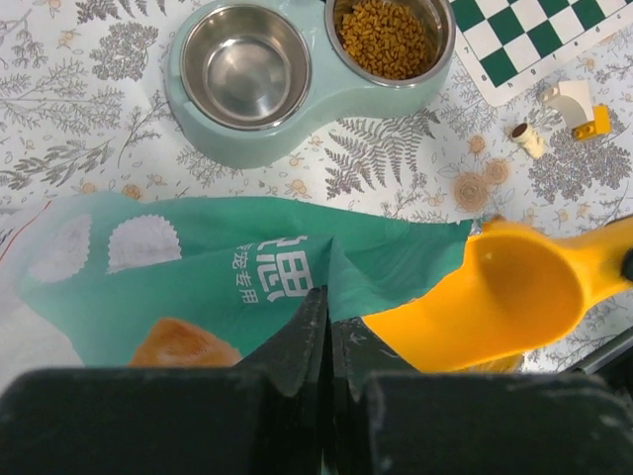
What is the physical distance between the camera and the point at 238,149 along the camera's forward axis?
0.410m

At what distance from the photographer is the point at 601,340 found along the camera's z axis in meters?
0.485

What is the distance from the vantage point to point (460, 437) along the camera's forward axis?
30 millimetres

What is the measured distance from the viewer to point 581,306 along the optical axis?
16.0 centimetres

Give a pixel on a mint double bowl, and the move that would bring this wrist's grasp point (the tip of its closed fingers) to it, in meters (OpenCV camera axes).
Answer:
(310, 114), offset (-0.010, -0.138, 0.260)

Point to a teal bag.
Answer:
[211, 267]

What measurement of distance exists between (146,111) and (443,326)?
0.371 metres

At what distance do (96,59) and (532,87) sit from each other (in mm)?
479

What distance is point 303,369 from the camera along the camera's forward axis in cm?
7.8

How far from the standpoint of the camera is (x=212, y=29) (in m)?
0.402

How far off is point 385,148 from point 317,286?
1.147ft

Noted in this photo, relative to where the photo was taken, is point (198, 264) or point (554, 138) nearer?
point (198, 264)

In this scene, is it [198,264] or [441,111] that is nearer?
[198,264]

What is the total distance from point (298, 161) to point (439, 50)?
0.609ft

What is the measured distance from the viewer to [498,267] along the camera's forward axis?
0.604 ft

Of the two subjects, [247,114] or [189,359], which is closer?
[189,359]

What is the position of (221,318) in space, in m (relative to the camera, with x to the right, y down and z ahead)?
(-0.038, 0.032, 0.171)

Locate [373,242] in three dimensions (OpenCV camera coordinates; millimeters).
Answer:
(23, 2, 167)

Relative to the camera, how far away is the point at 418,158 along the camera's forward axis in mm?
469
